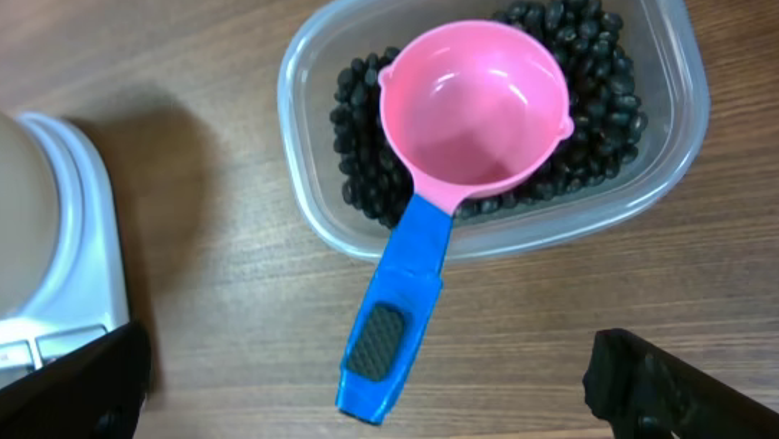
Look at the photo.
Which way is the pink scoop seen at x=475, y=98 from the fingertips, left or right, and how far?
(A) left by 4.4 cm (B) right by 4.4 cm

B

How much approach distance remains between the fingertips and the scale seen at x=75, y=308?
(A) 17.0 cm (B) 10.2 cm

A

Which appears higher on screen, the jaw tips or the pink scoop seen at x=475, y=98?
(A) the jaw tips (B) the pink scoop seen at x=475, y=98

B

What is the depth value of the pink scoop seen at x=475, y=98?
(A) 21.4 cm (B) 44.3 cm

A

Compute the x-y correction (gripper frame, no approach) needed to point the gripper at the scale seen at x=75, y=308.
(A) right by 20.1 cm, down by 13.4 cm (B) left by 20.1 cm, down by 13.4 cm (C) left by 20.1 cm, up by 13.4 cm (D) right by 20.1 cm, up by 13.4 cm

B

